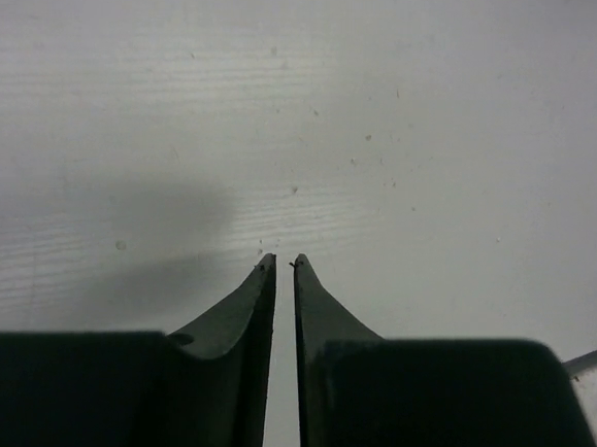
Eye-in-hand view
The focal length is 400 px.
depth at point <576, 219>	0.293 meters
depth of point <80, 229>	0.170 meters
point <233, 129> z-depth	0.187 meters
viewer distance to point <203, 236>	0.190 meters
lens-to-point <11, 167> distance	0.157 meters
point <46, 319>/point <288, 389> farther from lens	point <288, 389>
